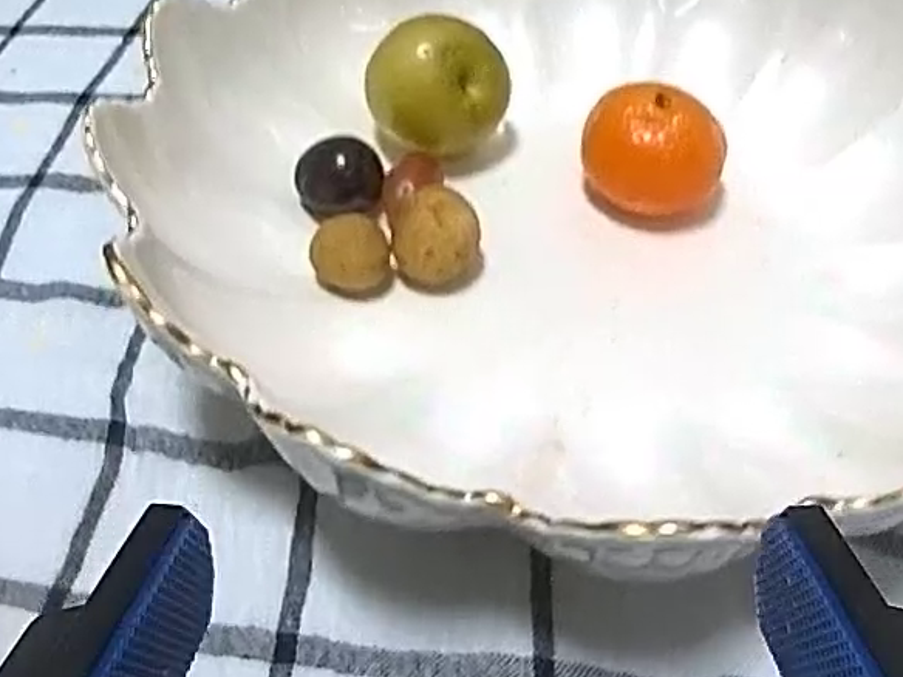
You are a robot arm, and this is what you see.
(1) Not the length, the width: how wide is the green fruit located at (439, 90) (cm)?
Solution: ~4.7 centimeters.
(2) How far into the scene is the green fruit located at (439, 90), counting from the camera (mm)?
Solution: ~300 millimeters.
